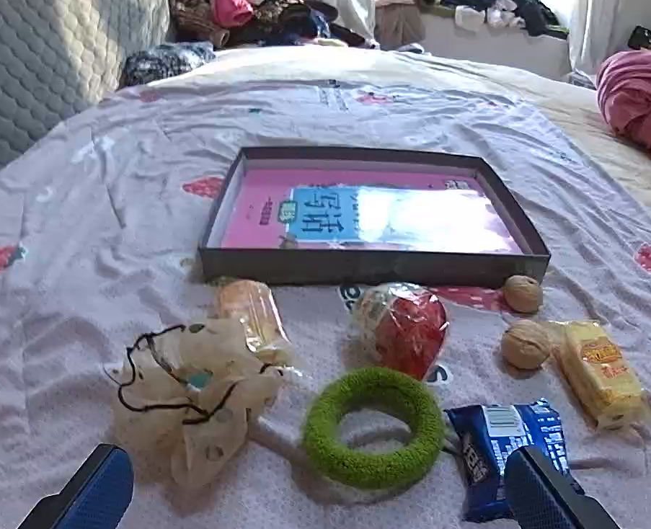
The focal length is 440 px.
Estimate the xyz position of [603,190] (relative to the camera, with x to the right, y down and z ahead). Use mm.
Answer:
(408, -121, 561)

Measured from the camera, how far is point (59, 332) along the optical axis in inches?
11.45

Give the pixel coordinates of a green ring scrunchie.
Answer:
[371,428]

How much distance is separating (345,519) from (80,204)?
0.458m

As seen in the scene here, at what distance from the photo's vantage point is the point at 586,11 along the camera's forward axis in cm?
222.7

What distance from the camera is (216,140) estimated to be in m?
0.615

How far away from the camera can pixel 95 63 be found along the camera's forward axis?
997 millimetres

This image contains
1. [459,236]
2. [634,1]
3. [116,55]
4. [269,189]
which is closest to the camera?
[459,236]

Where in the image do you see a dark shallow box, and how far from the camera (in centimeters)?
[373,267], 35.9 centimeters

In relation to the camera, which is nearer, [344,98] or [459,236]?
[459,236]

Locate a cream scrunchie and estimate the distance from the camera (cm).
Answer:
(193, 396), 19.3 cm

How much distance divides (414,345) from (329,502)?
10.4 cm

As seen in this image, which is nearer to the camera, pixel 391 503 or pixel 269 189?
pixel 391 503

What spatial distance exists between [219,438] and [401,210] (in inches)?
13.34

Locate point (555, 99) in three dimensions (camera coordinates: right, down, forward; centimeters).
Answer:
(67.0, -50.5, 112.8)

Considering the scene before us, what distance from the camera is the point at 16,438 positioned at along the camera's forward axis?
0.211m

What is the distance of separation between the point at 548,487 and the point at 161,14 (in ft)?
5.950

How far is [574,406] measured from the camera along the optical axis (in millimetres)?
245

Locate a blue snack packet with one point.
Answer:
(510, 455)

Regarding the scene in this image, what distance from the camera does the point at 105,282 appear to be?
0.346 metres

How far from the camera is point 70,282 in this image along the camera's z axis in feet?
1.124

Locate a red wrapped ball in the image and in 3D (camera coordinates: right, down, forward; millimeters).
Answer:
(402, 329), at (46, 38, 258)
